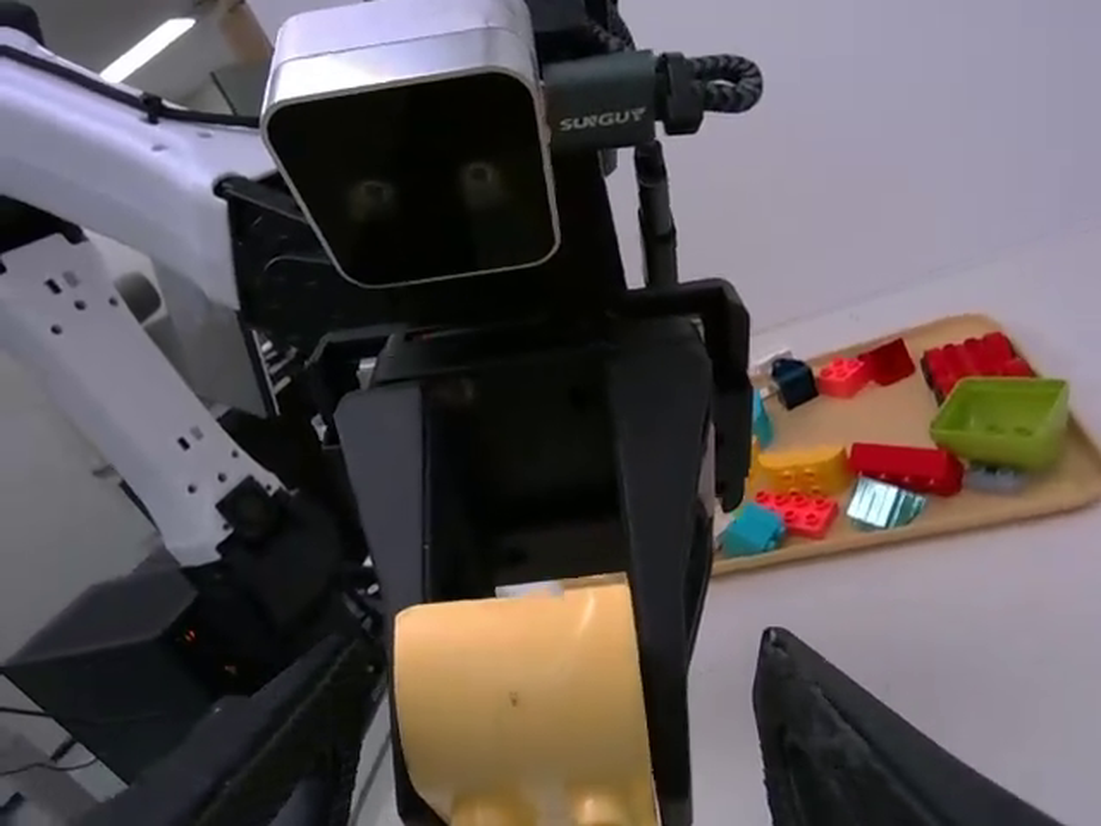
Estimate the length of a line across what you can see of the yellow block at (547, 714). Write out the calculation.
Actual size ≈ 3.1 cm
Opposite edges: (399, 730), (642, 704)
Size in the image = sqrt((642 - 399)^2 + (730 - 704)^2) = 244 px
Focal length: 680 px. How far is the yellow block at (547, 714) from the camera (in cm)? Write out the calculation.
Distance = focal length * actual size / size in the image = 680 * 3.1 / 244 = 8.6 cm
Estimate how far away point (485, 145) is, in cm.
10.2
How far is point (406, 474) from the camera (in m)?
0.124
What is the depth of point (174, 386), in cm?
39.6
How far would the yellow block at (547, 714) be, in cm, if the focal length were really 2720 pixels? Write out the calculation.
Distance = focal length * actual size / size in the image = 2720 * 3.1 / 244 = 34.6 cm
